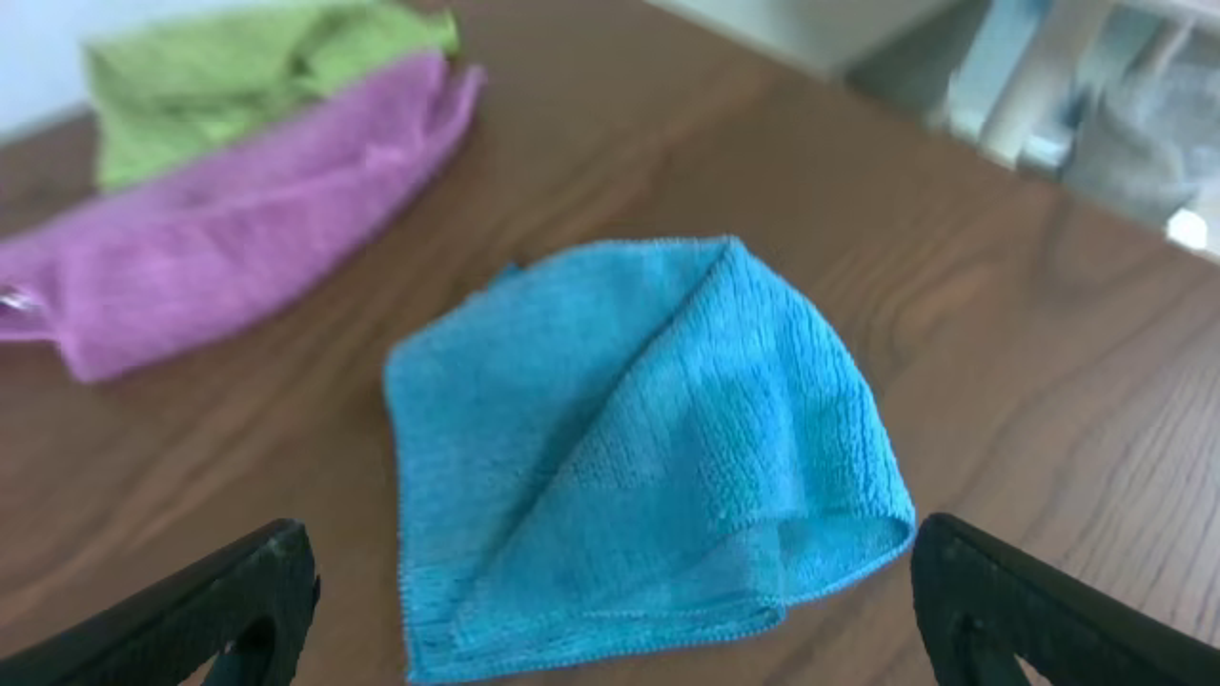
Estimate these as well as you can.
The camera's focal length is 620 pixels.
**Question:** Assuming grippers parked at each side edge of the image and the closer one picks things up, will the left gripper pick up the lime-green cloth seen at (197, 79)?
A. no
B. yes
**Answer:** B.

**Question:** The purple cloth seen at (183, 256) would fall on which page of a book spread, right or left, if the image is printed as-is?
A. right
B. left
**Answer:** B.

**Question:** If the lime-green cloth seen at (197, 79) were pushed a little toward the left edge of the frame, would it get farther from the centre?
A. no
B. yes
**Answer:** B.

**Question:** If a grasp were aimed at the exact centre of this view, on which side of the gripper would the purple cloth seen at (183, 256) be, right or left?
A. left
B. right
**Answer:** A.

